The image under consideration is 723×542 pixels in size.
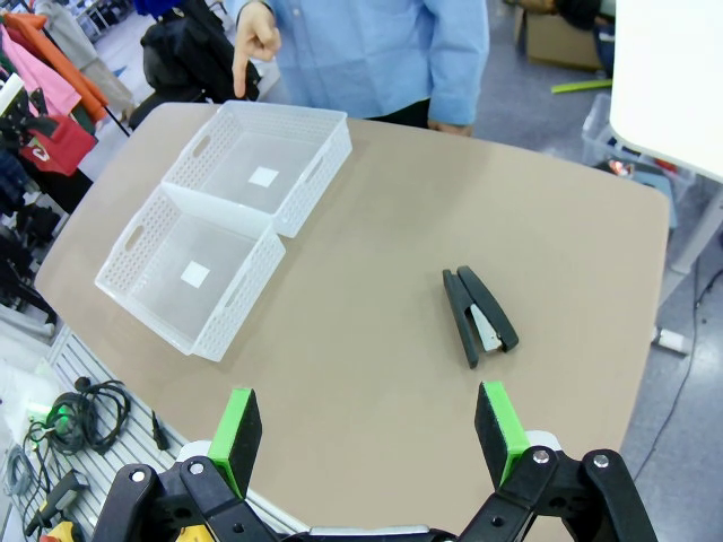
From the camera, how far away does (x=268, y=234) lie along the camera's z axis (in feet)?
1.778

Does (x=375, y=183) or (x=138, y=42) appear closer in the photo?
(x=375, y=183)

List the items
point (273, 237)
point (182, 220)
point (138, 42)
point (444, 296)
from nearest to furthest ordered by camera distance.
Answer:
point (444, 296) < point (273, 237) < point (182, 220) < point (138, 42)

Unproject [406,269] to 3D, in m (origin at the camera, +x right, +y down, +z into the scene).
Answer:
(0.058, -0.012, 0.538)

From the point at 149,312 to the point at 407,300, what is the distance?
1.401 feet

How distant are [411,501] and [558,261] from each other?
34.0 cm

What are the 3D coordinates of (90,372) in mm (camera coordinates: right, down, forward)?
(-625, 217, 788)

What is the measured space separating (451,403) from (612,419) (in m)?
0.190

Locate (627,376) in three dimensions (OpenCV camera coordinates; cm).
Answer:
(30.6, 11.3, 39.4)

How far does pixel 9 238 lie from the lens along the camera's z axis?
7.380ft

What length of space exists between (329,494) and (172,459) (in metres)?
0.379

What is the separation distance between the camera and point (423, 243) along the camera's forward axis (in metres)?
0.549

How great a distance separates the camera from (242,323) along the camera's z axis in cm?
56.8

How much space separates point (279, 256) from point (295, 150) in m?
0.222

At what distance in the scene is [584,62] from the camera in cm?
178.7

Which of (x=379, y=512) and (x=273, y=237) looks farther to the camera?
(x=273, y=237)

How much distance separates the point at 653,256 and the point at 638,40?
602 millimetres

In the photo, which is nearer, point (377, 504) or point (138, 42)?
point (377, 504)

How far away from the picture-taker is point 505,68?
1.997 meters

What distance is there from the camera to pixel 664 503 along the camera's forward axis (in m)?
0.939

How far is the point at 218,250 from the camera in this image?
643mm

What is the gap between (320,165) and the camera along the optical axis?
0.594m

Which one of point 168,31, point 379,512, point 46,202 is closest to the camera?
point 379,512
